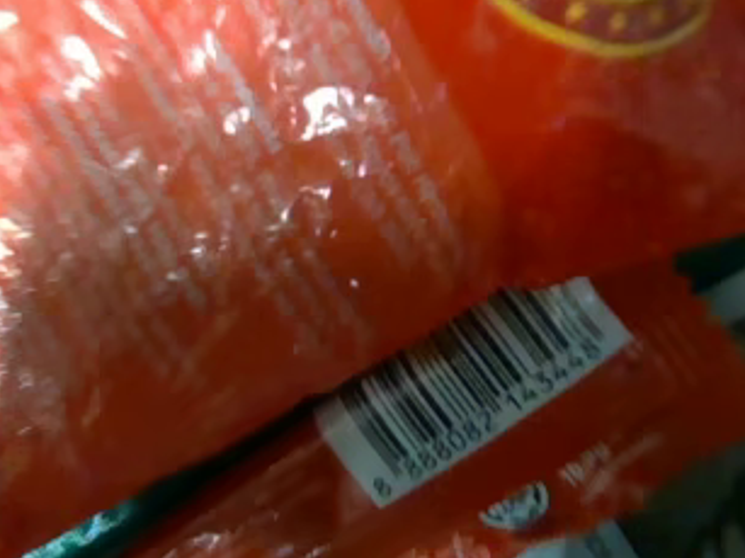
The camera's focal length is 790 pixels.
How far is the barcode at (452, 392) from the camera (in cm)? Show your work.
Physical size ≈ 2.9 cm
Edge pixels: (342, 460), (600, 301)
Size in pixels = √((600 − 342)² + (460 − 301)²) = 303 px
Depth = focal length × physical size ÷ size in pixels = 790 × 2.9 ÷ 303 = 7.6 cm
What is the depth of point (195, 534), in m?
0.092
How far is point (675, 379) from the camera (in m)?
0.075
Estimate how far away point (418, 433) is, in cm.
7.9
